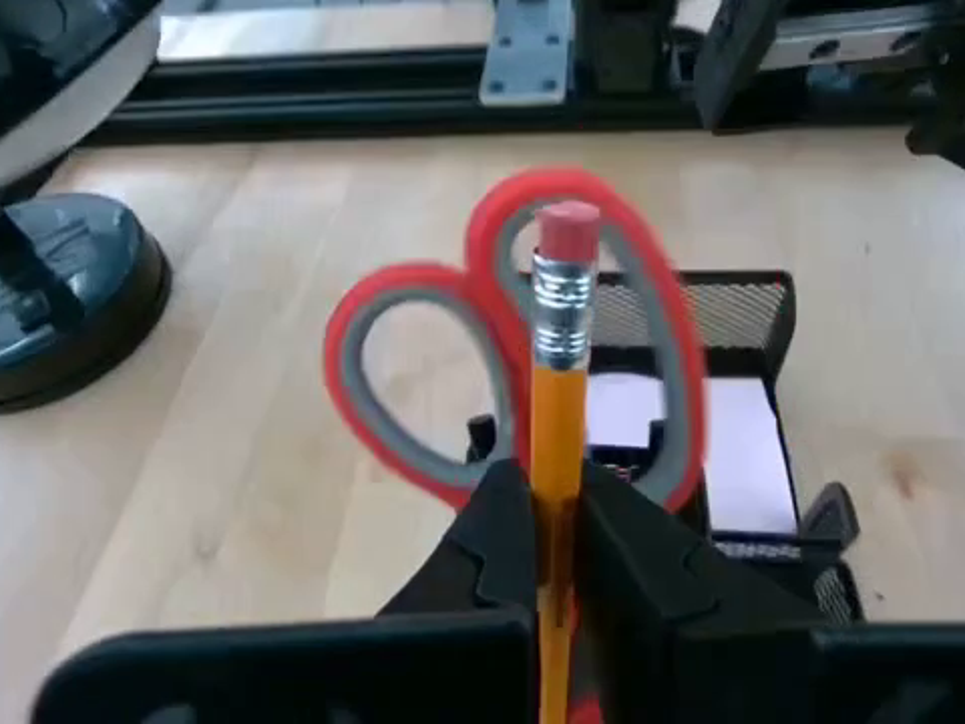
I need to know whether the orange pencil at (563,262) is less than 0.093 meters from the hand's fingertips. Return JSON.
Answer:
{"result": true}
